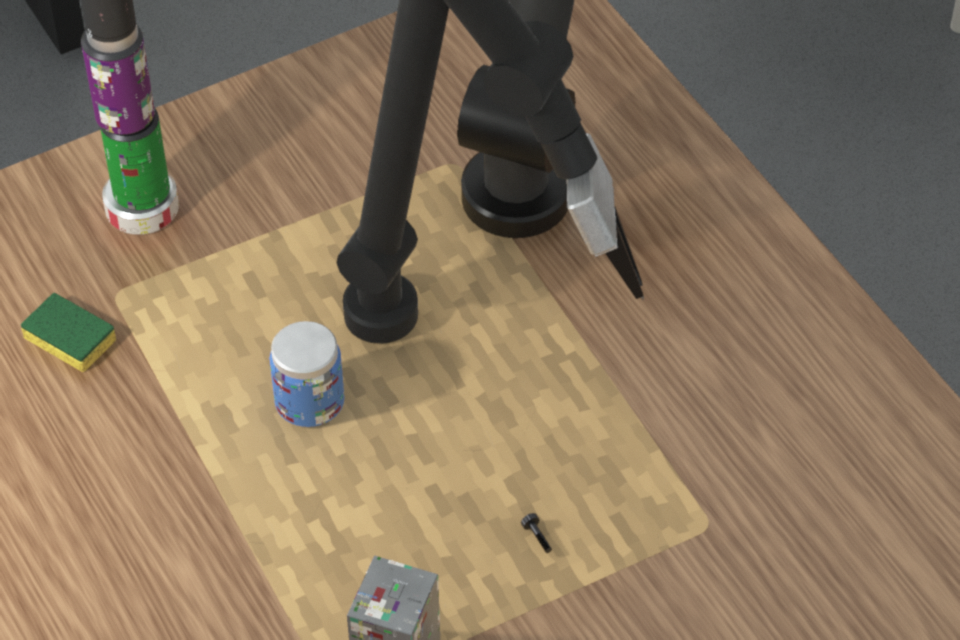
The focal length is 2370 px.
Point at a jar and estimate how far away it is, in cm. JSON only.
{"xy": [306, 374], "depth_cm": 248.4}
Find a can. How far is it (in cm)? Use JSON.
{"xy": [137, 166], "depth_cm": 264.8}
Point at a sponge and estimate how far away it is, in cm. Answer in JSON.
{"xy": [68, 332], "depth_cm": 261.0}
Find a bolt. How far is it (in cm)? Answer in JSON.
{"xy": [532, 525], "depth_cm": 246.0}
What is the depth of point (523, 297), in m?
2.670
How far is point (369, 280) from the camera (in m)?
2.551
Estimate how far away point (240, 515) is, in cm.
248.6
